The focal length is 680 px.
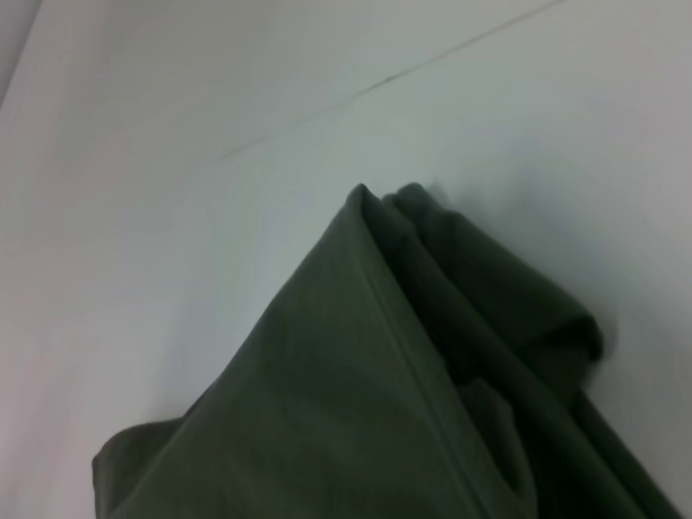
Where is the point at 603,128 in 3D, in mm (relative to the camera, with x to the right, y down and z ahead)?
(114, -58, 304)

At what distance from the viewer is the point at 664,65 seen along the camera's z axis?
298 millimetres

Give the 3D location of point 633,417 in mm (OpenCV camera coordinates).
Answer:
(103, 57, 247)

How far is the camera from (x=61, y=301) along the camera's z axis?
597mm

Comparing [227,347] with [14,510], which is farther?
[14,510]

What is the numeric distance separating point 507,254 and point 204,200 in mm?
274

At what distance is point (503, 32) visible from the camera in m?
0.373

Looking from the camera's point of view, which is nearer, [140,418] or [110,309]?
[140,418]

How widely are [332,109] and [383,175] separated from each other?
8.5 cm

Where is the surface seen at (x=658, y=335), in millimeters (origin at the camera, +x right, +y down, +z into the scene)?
(115, 28, 252)

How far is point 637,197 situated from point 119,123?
530 millimetres

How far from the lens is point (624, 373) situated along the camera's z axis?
25.5cm

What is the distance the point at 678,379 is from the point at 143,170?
0.475 m

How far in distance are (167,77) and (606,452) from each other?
528mm

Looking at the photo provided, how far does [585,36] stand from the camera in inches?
13.13

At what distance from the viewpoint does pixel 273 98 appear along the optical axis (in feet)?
1.649

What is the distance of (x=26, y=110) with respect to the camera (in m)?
0.893

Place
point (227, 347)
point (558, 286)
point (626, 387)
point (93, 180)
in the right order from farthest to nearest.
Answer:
point (93, 180) → point (227, 347) → point (558, 286) → point (626, 387)

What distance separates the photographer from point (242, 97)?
1.754 ft

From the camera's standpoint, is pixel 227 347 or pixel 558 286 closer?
pixel 558 286

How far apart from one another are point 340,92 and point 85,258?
0.289 metres

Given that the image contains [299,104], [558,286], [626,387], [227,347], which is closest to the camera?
[626,387]

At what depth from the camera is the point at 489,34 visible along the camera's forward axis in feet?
1.254
